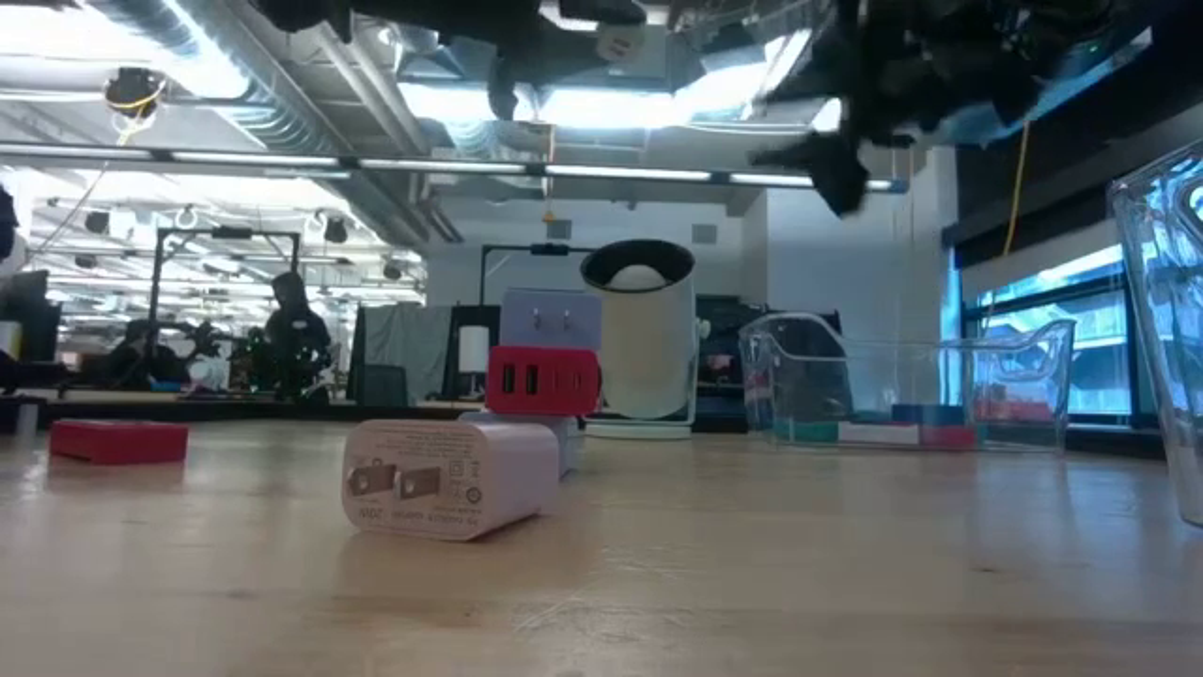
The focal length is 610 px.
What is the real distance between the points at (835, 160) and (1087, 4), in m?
0.184
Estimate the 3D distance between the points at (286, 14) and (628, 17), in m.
0.236
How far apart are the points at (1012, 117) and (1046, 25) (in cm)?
6.5
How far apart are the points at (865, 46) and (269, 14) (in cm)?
40.8
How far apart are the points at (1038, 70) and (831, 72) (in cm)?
18.2
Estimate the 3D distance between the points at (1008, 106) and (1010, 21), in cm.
6.3
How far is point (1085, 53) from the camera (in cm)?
44.3
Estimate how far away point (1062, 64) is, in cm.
45.7
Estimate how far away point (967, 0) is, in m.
0.467
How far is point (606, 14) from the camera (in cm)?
43.8
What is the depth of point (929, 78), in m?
0.454
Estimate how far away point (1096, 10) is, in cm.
42.0
